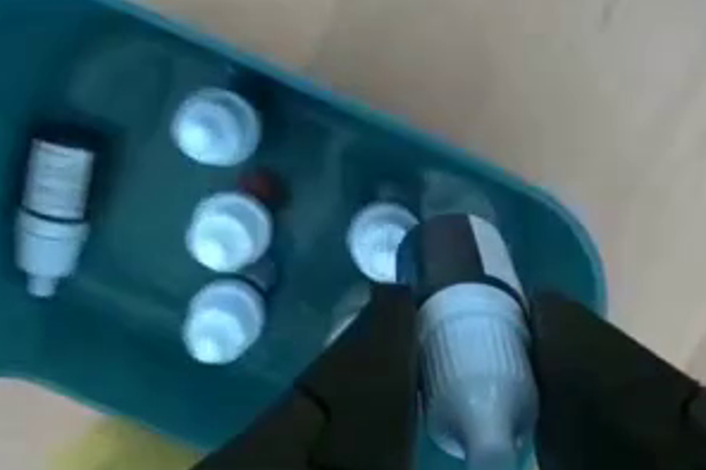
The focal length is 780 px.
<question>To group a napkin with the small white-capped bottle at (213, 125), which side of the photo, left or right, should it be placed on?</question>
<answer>left</answer>
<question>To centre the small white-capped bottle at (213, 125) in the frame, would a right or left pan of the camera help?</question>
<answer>left</answer>
